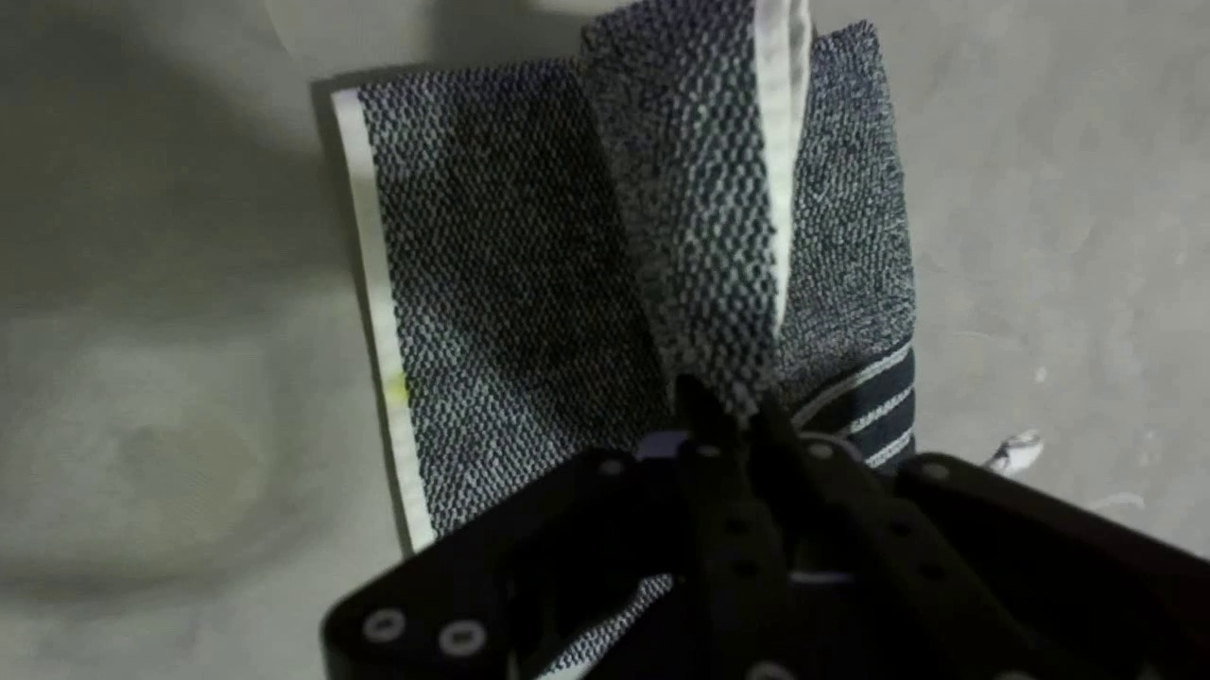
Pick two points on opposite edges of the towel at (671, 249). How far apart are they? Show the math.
Physical size: about 22.6 cm
Edges: (370, 304), (904, 208)
Apparent size = sqrt((904 - 370)^2 + (304 - 208)^2) = 543 px
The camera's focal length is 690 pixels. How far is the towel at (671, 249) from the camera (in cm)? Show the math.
Depth = focal length * physical size / apparent size = 690 * 22.6 / 543 = 28.7 cm
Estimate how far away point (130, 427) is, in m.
0.229
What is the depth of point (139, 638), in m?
0.240
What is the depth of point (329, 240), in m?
0.241
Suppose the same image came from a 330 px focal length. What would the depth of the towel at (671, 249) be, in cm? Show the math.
Depth = focal length * physical size / apparent size = 330 * 22.6 / 543 = 13.7 cm
